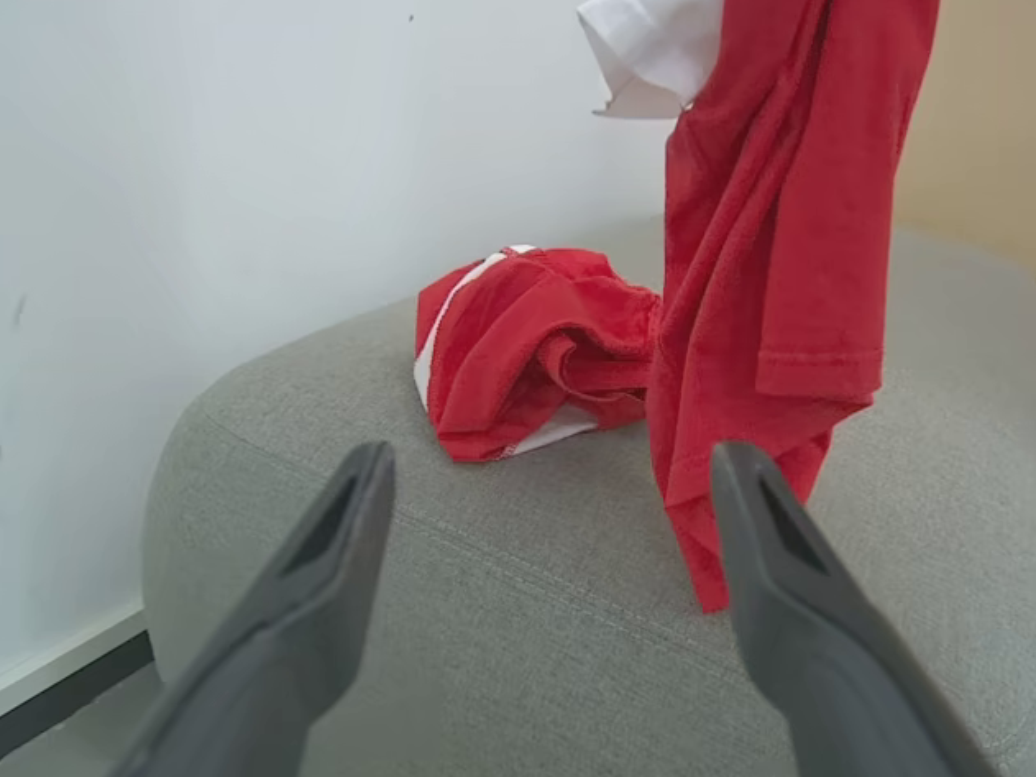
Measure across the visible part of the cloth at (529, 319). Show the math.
True size ≈ 11.2 cm
Edge pixels: (509, 247), (564, 438)
Size in pixels = √((564 − 509)² + (438 − 247)²) = 199 px
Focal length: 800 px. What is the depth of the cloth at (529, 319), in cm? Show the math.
Distance = focal length × true size ÷ size in pixels = 800 × 11.2 ÷ 199 = 45.0 cm
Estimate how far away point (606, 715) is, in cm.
37.6
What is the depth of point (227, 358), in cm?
67.3
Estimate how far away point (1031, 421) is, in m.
0.62
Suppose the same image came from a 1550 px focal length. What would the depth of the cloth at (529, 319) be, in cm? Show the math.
Distance = focal length × true size ÷ size in pixels = 1550 × 11.2 ÷ 199 = 87.2 cm
